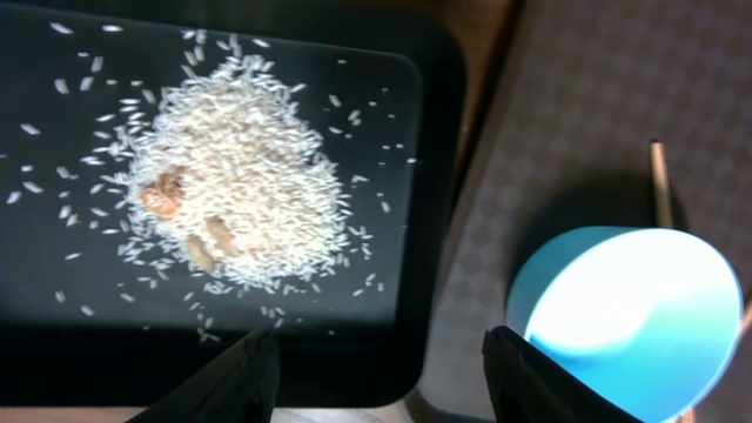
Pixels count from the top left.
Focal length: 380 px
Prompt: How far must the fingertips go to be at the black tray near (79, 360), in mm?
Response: 191mm

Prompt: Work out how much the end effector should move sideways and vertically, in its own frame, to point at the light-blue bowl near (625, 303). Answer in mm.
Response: Right: 155mm and down: 84mm

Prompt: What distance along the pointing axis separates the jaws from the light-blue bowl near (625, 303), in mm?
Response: 118mm

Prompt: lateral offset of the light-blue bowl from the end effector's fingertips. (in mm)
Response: Right: 155mm

